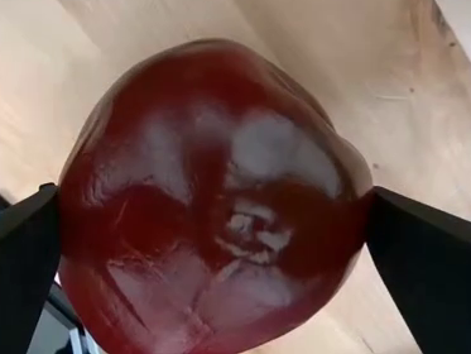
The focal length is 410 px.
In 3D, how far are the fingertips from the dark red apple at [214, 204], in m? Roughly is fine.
About 0.03 m.
